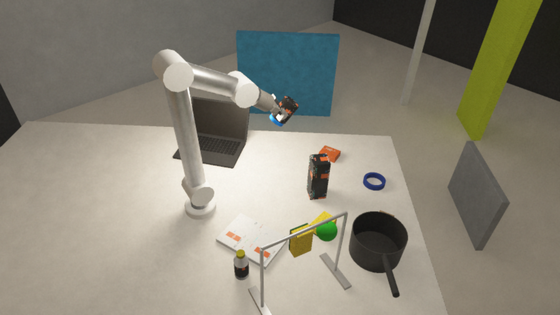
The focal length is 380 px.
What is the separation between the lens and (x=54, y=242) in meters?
1.44

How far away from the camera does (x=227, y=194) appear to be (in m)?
1.66

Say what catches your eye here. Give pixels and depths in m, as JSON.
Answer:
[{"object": "ball", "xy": [327, 231], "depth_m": 1.141}, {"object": "box", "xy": [318, 176], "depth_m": 1.564}]

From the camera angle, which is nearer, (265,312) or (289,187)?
(265,312)

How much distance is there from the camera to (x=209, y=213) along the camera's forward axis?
1543 millimetres

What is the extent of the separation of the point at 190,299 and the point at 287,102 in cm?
79.9

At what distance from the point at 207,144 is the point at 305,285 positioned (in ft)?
3.00

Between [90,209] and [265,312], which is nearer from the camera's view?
[265,312]

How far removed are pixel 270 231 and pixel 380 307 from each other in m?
0.48

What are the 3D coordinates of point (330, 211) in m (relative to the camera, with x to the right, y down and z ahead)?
(0.213, 0.229, 1.597)

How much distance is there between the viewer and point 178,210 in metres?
1.58

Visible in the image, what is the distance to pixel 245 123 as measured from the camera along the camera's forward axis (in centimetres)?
192.4

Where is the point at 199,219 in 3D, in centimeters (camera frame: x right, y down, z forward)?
(-33.0, 25.3, 153.9)

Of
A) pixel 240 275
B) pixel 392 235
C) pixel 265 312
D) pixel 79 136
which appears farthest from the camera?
pixel 79 136

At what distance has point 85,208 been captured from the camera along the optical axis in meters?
1.58

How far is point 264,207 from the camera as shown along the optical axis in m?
1.61

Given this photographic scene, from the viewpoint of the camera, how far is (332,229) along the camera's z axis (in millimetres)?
1145

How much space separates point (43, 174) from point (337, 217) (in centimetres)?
139.3
